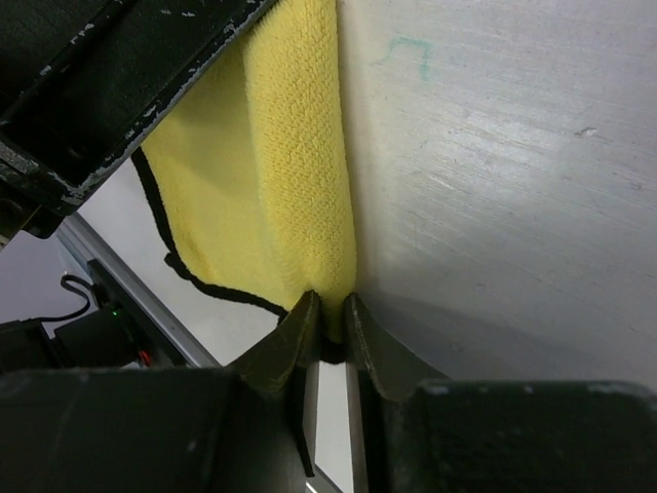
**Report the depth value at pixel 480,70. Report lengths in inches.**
roughly 3.5 inches

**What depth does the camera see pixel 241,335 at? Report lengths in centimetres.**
roughly 24.5 centimetres

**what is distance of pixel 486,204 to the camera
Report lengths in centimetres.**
roughly 10.0 centimetres

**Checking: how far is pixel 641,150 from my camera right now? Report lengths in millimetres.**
roughly 74 millimetres

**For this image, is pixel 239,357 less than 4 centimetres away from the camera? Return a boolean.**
false

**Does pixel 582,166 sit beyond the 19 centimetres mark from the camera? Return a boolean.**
false

